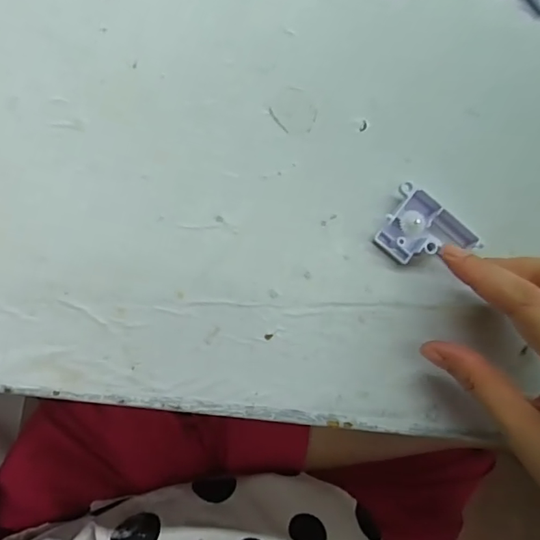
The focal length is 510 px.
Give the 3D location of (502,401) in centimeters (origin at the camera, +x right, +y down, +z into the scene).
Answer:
(10.2, 5.8, 22.3)

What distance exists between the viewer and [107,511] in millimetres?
357

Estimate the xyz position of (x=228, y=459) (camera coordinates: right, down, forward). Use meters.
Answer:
(-0.033, 0.150, 0.403)

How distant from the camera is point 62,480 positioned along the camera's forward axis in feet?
1.252

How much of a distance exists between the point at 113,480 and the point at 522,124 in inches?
14.43

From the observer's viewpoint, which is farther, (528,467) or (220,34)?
(220,34)

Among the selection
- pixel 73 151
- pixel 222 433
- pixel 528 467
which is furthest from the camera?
pixel 222 433

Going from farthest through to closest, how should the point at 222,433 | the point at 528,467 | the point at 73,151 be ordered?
the point at 222,433 → the point at 73,151 → the point at 528,467

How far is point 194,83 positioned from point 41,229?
0.348ft

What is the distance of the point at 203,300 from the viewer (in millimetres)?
257

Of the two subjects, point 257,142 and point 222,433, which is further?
point 222,433

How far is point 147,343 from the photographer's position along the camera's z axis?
0.828ft

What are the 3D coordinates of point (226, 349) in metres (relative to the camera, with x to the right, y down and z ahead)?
(-0.022, 0.040, 0.258)

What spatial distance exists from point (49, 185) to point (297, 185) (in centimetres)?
12.4

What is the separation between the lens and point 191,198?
259mm

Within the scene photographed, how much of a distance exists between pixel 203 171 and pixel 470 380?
0.164 m

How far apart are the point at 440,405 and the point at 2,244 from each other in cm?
23.6

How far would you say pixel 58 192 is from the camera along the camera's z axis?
250mm

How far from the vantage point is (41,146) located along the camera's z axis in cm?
24.9

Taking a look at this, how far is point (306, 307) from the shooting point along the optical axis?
0.868ft

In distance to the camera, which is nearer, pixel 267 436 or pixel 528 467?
pixel 528 467

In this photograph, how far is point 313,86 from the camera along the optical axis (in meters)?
0.270

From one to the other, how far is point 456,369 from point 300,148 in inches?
5.29
